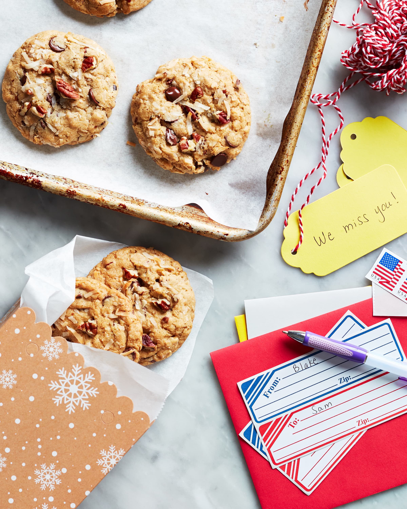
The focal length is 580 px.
Estimate the camera's range to the cookie at (192, 115). Reply in plain English. Roughly 37.6 cm from the viewpoint.
Along the viewing direction, how far away is the purple pen grip? Reply in plain English. 39.6 cm, roughly.
Distance, the purple pen grip at (336, 347) to point (100, 111)? Reply in plain English. Straight line: 22.3 cm.
How far away from the viewer does the white tissue paper at (110, 365) sit? Reply in plain English. I'd estimate 35.1 cm.
Estimate the distance that separates the cookie at (192, 115) and the cookie on parchment paper at (152, 297). Reply in plain English. Around 12.1 cm, point to point.
